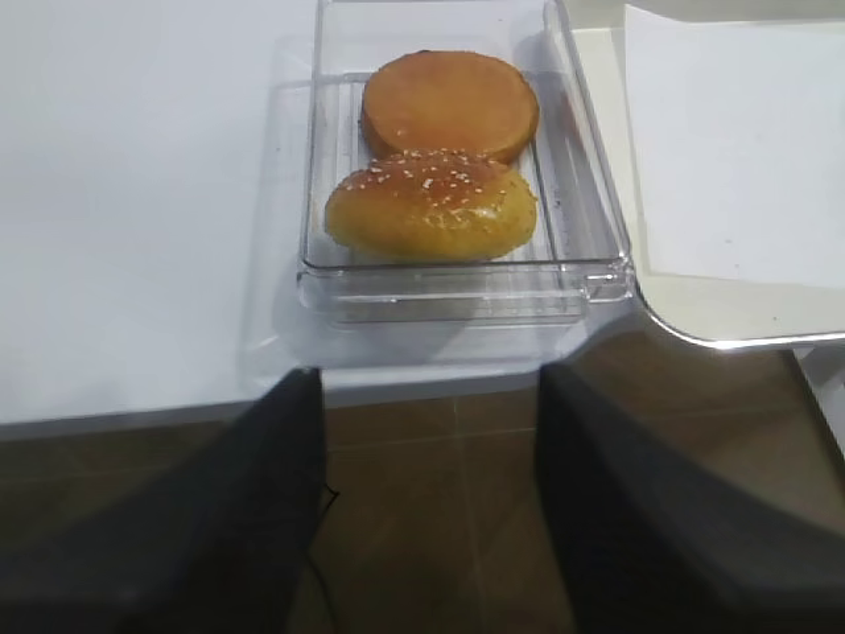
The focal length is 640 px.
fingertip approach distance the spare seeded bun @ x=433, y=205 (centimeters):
14
